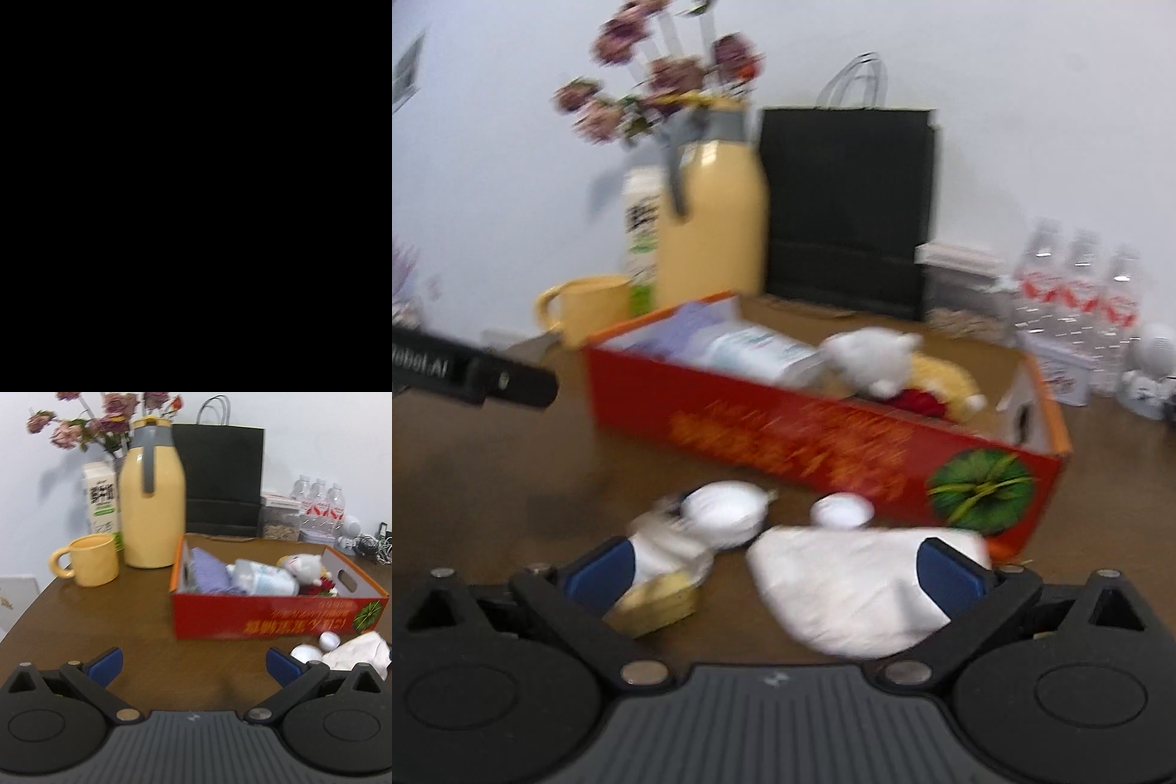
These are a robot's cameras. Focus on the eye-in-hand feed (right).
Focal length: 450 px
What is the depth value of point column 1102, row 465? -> Looks like 34 centimetres.
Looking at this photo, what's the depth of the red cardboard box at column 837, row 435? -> Depth: 24 centimetres.
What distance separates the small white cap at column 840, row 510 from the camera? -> Around 24 centimetres.
